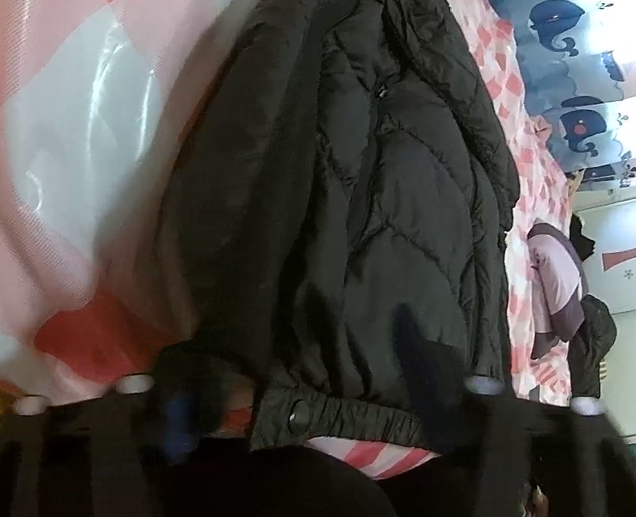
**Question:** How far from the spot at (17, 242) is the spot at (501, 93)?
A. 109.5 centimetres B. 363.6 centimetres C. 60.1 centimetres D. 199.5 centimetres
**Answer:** A. 109.5 centimetres

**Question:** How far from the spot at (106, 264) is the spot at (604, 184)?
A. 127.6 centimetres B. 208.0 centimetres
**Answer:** B. 208.0 centimetres

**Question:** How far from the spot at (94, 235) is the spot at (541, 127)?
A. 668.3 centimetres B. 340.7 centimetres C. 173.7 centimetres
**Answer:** C. 173.7 centimetres

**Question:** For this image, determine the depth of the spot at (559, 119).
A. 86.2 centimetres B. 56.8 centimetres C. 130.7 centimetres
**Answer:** C. 130.7 centimetres

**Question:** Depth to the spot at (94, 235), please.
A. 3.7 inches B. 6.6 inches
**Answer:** A. 3.7 inches

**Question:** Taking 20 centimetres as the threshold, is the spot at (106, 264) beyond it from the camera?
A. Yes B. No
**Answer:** B. No

